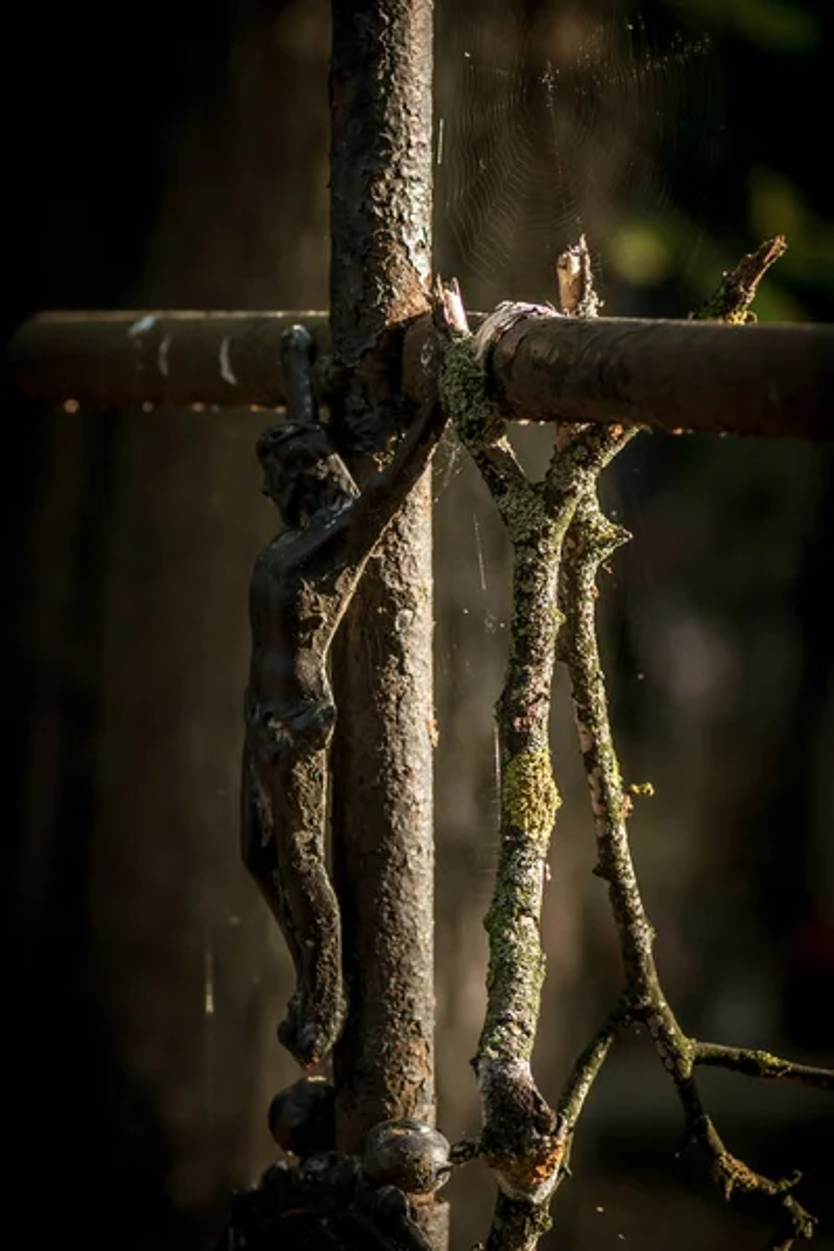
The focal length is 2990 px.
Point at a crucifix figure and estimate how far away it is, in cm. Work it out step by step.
Pixel: (305, 689)
Opposite edges: (286, 1045), (305, 332)
Apparent size = √((305 - 286)² + (1045 - 332)²) = 713 px
True size ≈ 30.0 cm
Distance from the camera = focal length × true size / apparent size = 2990 × 30.0 / 713 = 125.8 cm
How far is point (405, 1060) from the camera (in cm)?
129.0
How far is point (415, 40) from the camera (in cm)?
130.0
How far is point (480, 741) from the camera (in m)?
1.612
